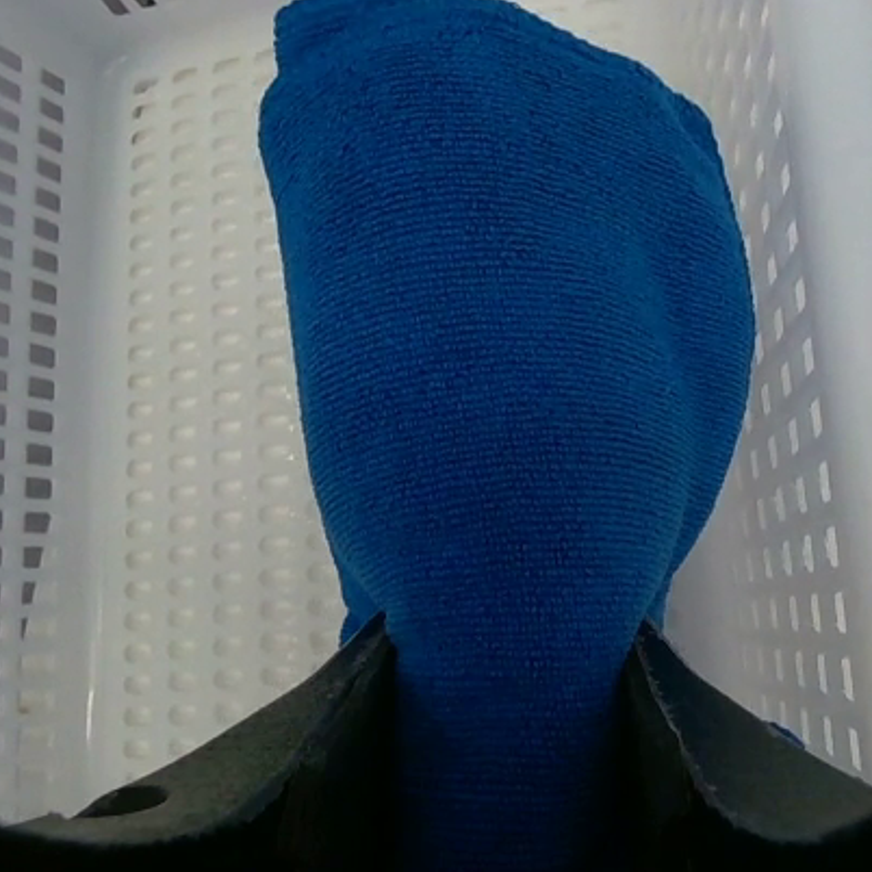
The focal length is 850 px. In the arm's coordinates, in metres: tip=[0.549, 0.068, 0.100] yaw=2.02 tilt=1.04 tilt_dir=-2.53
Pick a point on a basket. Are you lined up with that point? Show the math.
Basket: at (96, 571)
Spot straight below the gripper: (518, 615)
Gap right in the picture ≈ -0.168 m
Gap up in the picture ≈ 0.015 m
Picture right, in the arm's axes = (cos(yaw), sin(yaw)) = (cos(2.02), sin(2.02)) = (-0.434, 0.901)
Picture up, in the arm's axes = (-sin(yaw), cos(yaw)) = (-0.901, -0.434)
Move = gap right × picture right + gap up × picture up = -0.168 × (-0.434, 0.901) + 0.015 × (-0.901, -0.434) = (0.059, -0.158) m
Target = tip + move = (0.549, 0.068) + (0.059, -0.158) = (0.608, -0.090) m
Distance to move = √(0.059² + (-0.158)²) = 0.169 m
Lined up (within 0.02 m)? 0.169 ≥ 0.02, so no
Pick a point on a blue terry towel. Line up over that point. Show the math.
Blue terry towel: at (515, 250)
Spot straight below the gripper: (518, 615)
Gap right in the picture ≈ 0.013 m
Gap up in the picture ≈ 0.046 m
Picture right, in the arm's axes = (cos(yaw), sin(yaw)) = (cos(2.02), sin(2.02)) = (-0.434, 0.901)
Picture up, in the arm's axes = (-sin(yaw), cos(yaw)) = (-0.901, -0.434)
Move = gap right × picture right + gap up × picture up = 0.013 × (-0.434, 0.901) + 0.046 × (-0.901, -0.434) = (-0.047, -0.008) m
Target = tip + move = (0.549, 0.068) + (-0.047, -0.008) = (0.502, 0.060) m
Distance to move = √((-0.047)² + (-0.008)²) = 0.048 m
Lined up already (within 0.02 m)? 0.048 ≥ 0.02, so no
